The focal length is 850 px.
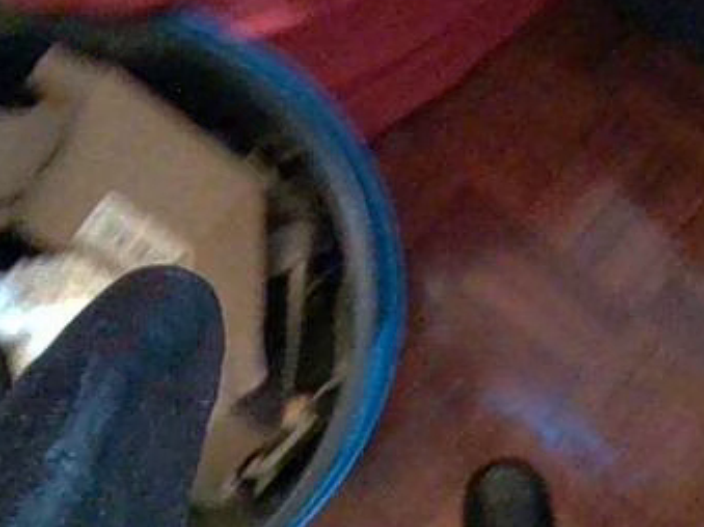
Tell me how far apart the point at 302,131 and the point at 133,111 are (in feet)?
0.340

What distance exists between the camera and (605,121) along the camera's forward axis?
677 mm

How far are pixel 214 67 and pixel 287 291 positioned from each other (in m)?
0.129

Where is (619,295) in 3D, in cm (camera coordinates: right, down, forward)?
(21.4, 2.6, 65.8)

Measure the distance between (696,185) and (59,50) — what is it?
48.1 centimetres

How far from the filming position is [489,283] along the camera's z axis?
0.673 meters

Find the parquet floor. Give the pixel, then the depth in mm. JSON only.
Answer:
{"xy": [638, 289], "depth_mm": 657}

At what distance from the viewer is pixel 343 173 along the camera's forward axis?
0.452 meters

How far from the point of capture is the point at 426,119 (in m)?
0.693

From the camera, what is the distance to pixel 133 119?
0.488 meters

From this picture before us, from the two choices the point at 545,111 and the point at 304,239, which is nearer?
the point at 304,239

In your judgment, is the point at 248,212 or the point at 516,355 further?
the point at 516,355

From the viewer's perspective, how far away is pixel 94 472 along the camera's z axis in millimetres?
67

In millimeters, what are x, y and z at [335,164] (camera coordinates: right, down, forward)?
(-9, -52, 450)

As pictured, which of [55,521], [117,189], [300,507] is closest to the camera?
[55,521]

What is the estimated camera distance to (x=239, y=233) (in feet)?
1.638

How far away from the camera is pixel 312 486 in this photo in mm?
442

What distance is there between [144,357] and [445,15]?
54.7cm
